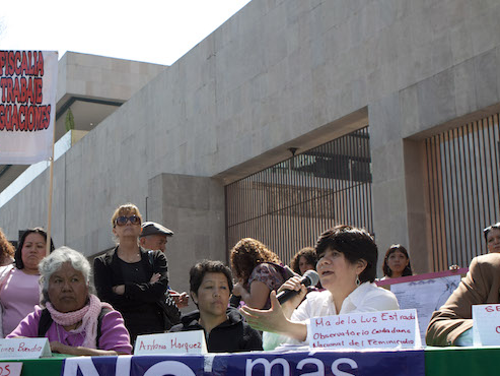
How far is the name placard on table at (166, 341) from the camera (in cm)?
266.4
